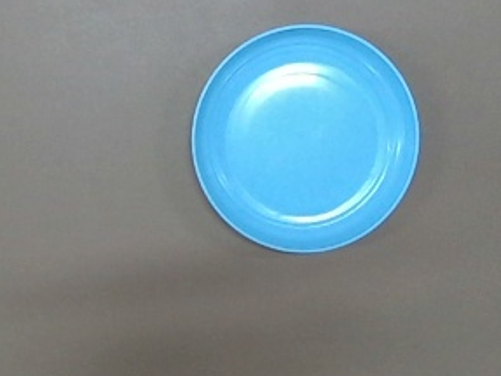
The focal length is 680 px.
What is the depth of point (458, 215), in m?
0.616
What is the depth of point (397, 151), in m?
0.595
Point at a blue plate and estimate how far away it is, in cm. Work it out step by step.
Location: (304, 139)
Opposite edges: (305, 25), (305, 252)
Size in the image = 252 - 25 = 227 px
Real size ~ 19.8 cm
Distance = focal length * real size / size in the image = 680 * 19.8 / 227 = 59.3 cm
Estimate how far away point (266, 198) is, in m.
0.606
